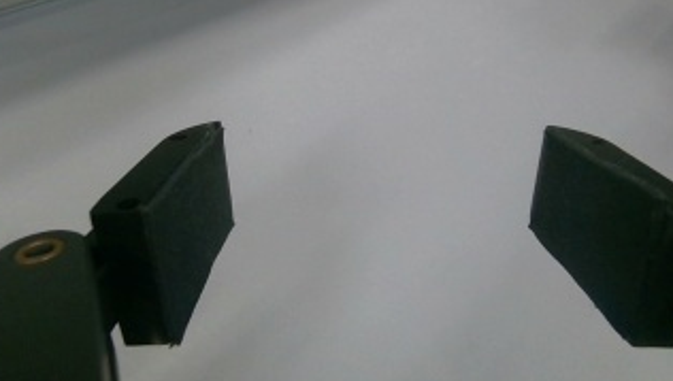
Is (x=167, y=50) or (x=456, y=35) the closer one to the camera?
(x=167, y=50)

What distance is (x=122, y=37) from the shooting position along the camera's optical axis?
0.20 m

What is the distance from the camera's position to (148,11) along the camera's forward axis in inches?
8.31

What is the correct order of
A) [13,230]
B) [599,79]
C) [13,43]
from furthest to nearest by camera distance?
[599,79]
[13,43]
[13,230]

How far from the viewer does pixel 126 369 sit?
0.15 meters

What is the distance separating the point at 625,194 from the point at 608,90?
0.23 meters

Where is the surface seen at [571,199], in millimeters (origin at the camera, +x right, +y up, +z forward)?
(49, -2, 94)

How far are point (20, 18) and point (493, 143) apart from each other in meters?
0.22

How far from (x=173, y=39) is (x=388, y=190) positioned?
118 mm

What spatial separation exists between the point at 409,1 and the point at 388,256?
15.7 centimetres

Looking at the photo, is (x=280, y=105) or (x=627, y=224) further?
(x=280, y=105)

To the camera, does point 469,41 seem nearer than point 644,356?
No

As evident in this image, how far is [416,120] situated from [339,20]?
0.07 meters

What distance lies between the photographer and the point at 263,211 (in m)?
0.18

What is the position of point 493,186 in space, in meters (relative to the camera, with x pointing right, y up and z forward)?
(0.074, 0.002, 0.216)

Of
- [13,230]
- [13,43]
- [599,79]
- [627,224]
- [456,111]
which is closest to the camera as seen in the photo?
[627,224]

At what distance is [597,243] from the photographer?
8.7cm

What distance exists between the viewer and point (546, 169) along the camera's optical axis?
0.332 feet

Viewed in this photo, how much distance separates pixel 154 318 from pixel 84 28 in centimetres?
16.9

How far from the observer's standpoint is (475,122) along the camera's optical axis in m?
0.23

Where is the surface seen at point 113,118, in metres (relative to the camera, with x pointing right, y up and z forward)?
(-0.087, 0.029, 0.183)

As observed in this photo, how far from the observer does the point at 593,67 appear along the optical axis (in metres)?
0.28

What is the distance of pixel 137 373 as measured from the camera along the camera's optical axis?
146mm
